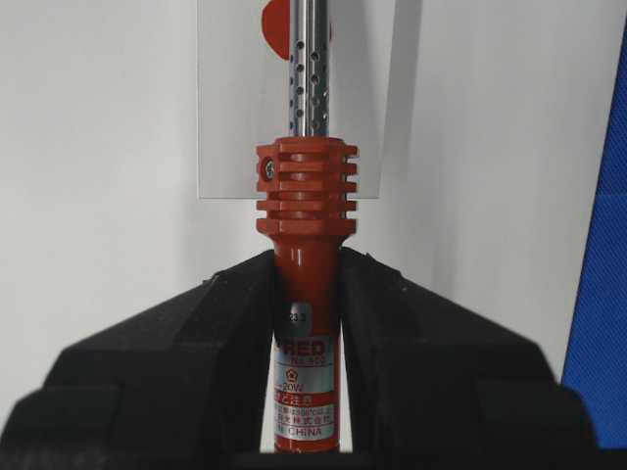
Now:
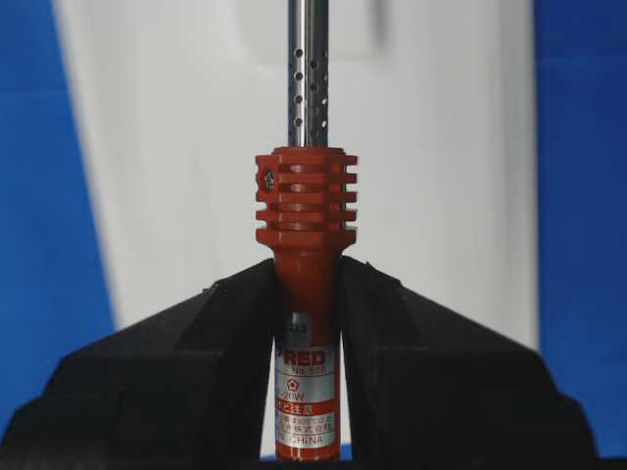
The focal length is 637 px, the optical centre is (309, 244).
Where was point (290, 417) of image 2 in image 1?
moved
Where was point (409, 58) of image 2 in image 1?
[445, 219]
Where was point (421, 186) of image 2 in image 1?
hidden
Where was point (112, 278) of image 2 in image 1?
hidden
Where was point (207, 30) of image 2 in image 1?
[167, 165]
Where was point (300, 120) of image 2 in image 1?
moved
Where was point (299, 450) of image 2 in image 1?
moved
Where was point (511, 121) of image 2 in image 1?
[567, 305]
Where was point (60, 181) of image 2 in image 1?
out of view
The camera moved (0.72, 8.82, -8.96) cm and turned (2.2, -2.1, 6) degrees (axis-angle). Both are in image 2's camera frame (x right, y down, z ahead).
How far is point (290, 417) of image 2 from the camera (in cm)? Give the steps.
In image 1: it moved, so can't triangulate
Estimated depth ≈ 15.3 cm
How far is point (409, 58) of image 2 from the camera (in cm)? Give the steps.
In image 1: (445, 219)
Lens distortion: small
Corrected for the turn = (445, 219) rotated by (-2.2, 2.1, -6) degrees = (467, 228)
Parallax in y = 228 − 58 = 170 px
Pixels from centre = 228 − 244 = -16 px
Depth = (focal length × move down − pixels from centre × move ahead) / parallax = (637 × 8.82 − (-16) × (-8.96)) / 170 = (5618.34 − 143.36) / 170 = 5474.98 / 170 = 32.2 cm
